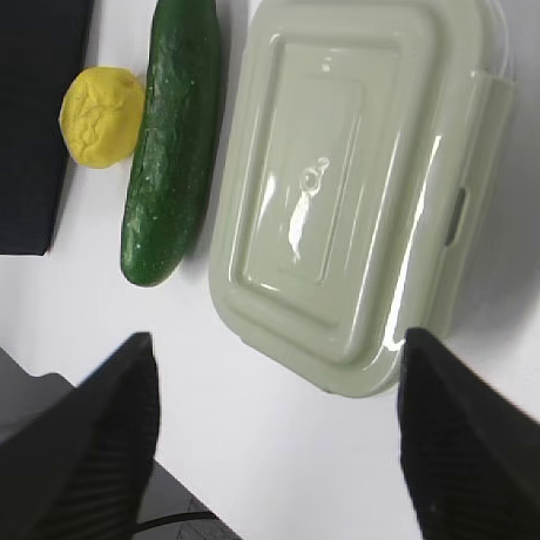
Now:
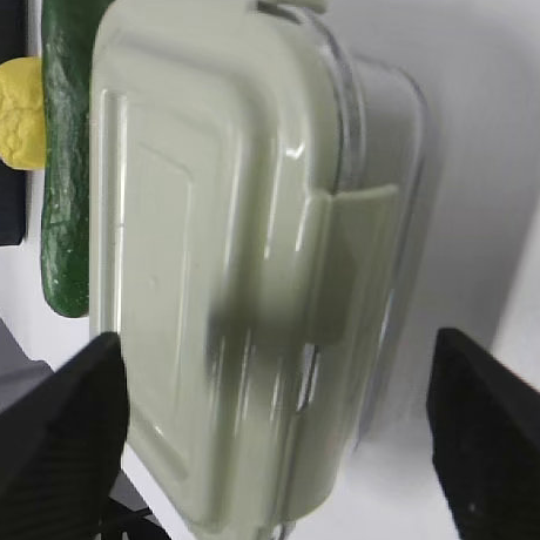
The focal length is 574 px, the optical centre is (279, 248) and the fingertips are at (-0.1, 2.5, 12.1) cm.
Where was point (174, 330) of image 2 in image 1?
[329, 214]
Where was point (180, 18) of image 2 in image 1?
out of view
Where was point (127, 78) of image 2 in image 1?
[301, 21]
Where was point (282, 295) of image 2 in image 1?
[450, 153]
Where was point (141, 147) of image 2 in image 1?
[308, 77]
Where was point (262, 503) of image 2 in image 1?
[416, 310]
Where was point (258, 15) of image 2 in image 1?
out of view
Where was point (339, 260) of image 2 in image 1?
[487, 129]
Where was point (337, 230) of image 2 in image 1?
[490, 104]
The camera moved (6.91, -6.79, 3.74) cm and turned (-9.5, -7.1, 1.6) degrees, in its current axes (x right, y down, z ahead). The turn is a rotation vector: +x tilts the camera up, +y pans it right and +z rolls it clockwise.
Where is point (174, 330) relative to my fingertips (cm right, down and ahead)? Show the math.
In image 1: (329, 214)
Lens distortion: small
Without the rotation = (329, 214) rotated by (9.5, 7.1, -1.6) degrees = (402, 112)
Parallax in x = 402 - 174 = 228 px
Pixels from centre = 402 - 279 = 123 px
Depth = (focal length × move right - pixels from centre × move ahead) / parallax = (574 × 6.91 - 123 × 3.74) / 228 = (3966.34 - 460.02) / 228 = 3506.32 / 228 = 15.4 cm
Right of the camera = (x - centre x) × depth / focal length = (174 - 279) × 15.4 / 574 = -2.8 cm
Down from the camera = (y - centre y) × depth / focal length = (330 - 248) × 15.4 / 574 = 2.2 cm
From the fingertips = (right, down, depth) - fingertips = (-2.8, 2.2, 15.4) - (-0.1, 2.5, 12.1) = (-2.7, -0.3, 3.3) cm
Between the fingers? no
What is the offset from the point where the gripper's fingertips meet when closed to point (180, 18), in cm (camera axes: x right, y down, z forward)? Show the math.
In image 1: out of view, so can't triangulate
Estimated depth ≈ 13.3 cm
Right of the camera = (x - centre x) × depth / focal length = (180 - 279) × 13.3 / 574 = -2.3 cm
Down from the camera = (y - centre y) × depth / focal length = (18 - 248) × 13.3 / 574 = -5.3 cm
From the fingertips = (right, down, depth) - fingertips = (-2.3, -5.3, 13.3) - (-0.1, 2.5, 12.1) = (-2.2, -7.8, 1.2) cm
Between the fingers? no
